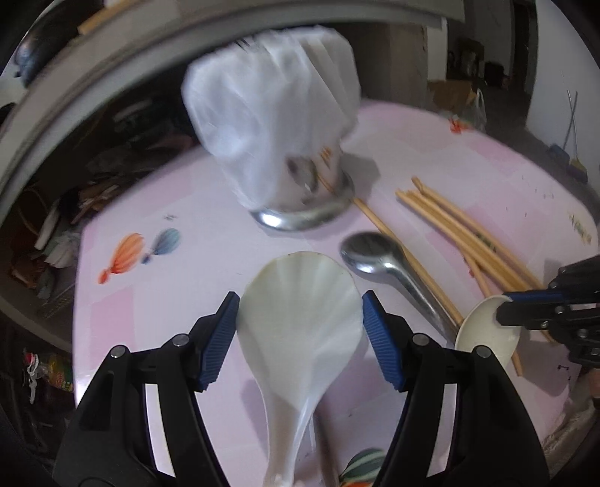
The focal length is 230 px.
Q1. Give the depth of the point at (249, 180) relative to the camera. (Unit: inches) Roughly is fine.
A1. Approximately 7 inches

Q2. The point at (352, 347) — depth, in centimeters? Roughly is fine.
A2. Approximately 11 centimeters

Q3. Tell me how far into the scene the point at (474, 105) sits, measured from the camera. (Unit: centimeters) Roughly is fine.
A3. Approximately 84 centimeters

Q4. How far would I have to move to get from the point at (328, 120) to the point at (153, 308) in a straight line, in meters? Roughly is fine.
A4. Approximately 0.23 meters

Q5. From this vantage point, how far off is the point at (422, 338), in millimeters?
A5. Approximately 74 millimeters

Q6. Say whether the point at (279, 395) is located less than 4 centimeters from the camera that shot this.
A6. No

